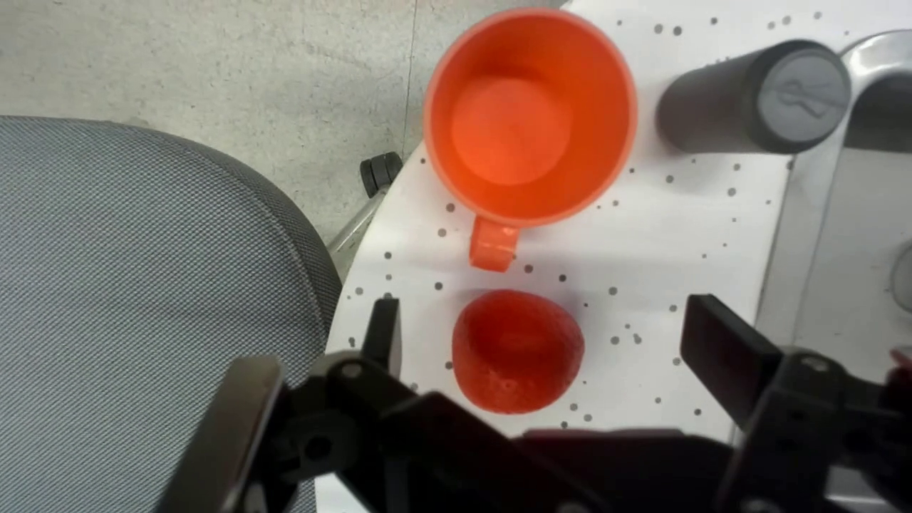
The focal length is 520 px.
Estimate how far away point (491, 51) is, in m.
0.158
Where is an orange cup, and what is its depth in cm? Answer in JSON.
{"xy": [530, 100], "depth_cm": 17.9}
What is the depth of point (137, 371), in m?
0.295
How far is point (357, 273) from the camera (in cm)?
19.4
